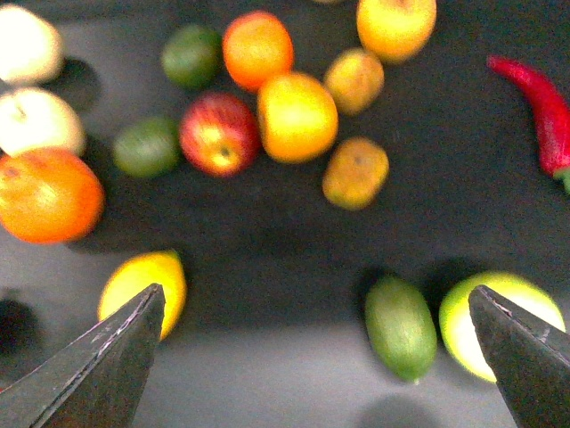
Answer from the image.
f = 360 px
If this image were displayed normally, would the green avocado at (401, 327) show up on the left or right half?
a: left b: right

b

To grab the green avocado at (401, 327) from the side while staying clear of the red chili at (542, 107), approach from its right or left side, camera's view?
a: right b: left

b

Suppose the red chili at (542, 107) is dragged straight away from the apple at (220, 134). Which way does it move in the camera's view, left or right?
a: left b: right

b

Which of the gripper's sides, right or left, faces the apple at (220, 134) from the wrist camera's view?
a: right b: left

b

